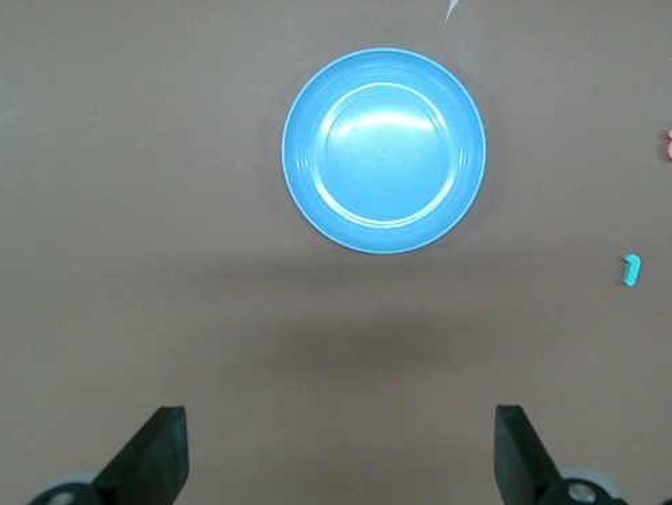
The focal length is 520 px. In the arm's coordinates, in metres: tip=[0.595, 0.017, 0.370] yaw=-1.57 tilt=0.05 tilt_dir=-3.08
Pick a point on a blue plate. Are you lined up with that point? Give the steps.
Blue plate: at (385, 133)
Going straight down, the gripper lands at: (364, 233)
Error right in the picture: about 0.023 m
Error up in the picture: about 0.099 m
Picture right, in the arm's axes = (cos(yaw), sin(yaw)) = (cos(-1.57), sin(-1.57)) = (0.001, -1.000)
Picture up, in the arm's axes = (-sin(yaw), cos(yaw)) = (1.000, 0.001)
Move = error right * picture right + error up * picture up = 0.023 * (0.001, -1.000) + 0.099 * (1.000, 0.001) = (0.099, -0.023) m
New position = tip + move = (0.595, 0.017) + (0.099, -0.023) = (0.694, -0.006) m
Distance to move = sqrt(0.099^2 + (-0.023)^2) = 0.102 m
Lined up (within 0.02 m)? 0.102 >= 0.02, so no
